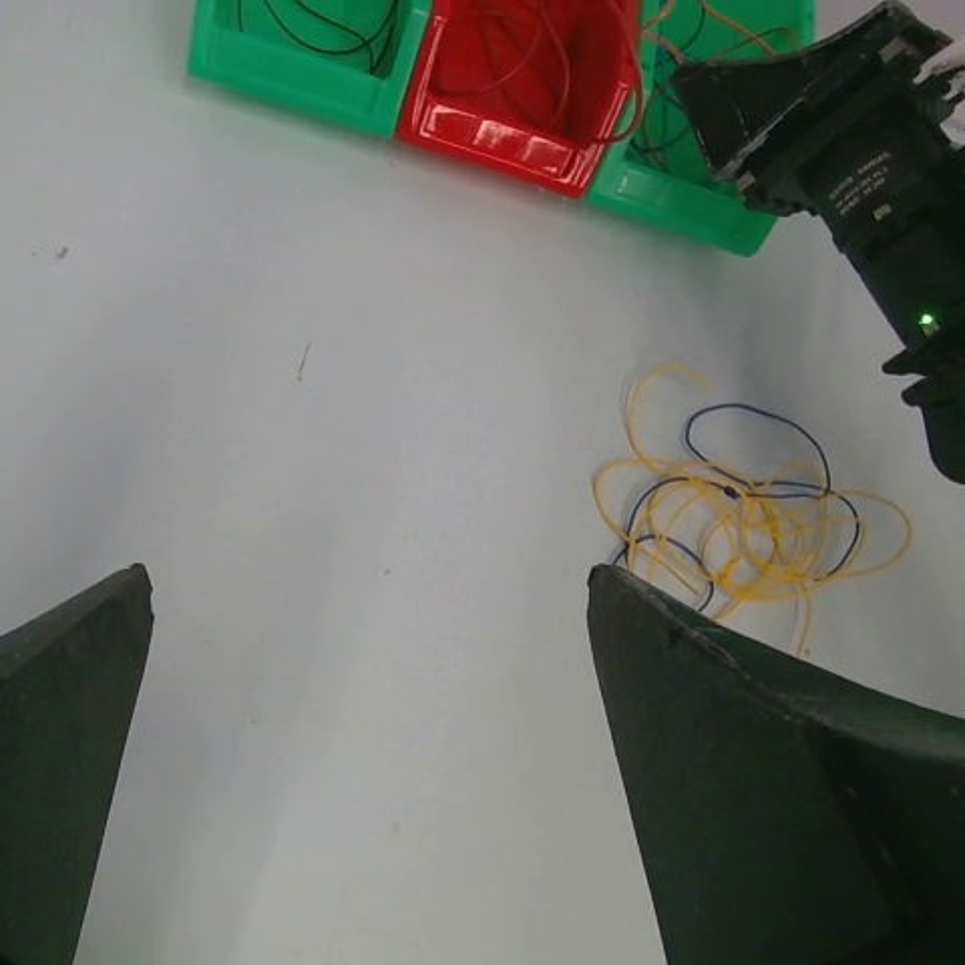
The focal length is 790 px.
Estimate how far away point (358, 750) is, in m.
0.384
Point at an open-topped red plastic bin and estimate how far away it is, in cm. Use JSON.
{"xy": [523, 81], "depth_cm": 52.1}
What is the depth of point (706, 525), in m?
0.464
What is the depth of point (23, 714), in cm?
9.4
